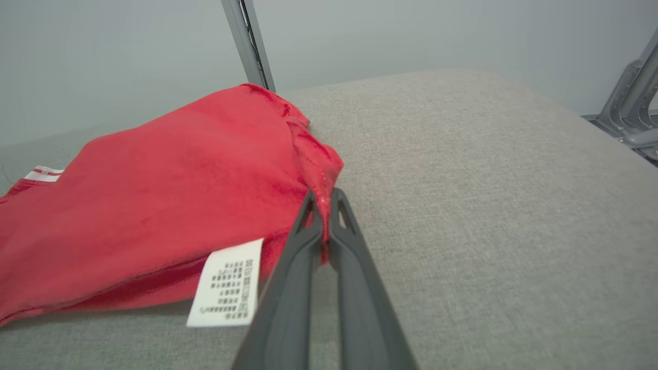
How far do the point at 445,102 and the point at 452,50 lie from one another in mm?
422

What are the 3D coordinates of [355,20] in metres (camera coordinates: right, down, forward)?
(0.063, -0.364, 0.557)

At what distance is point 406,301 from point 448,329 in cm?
2.3

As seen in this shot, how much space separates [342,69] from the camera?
0.629m

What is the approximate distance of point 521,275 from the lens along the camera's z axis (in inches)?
5.41

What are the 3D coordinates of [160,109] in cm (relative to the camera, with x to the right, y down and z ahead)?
(-45.2, -20.1, 67.4)

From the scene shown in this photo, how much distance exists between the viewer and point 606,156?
19.5cm

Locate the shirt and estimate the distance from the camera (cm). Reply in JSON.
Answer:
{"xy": [154, 196], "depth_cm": 16.3}

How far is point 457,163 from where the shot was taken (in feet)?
0.678

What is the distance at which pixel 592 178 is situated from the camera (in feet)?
0.591

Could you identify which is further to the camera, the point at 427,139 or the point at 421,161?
the point at 427,139

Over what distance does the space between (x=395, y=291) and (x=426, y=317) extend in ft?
0.064

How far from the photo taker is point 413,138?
237 millimetres

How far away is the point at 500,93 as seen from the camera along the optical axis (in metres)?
0.291

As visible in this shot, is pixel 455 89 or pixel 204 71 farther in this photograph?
pixel 204 71

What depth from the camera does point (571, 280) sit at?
5.17 inches

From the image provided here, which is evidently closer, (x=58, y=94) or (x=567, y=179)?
(x=567, y=179)

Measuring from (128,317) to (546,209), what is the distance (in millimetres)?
277
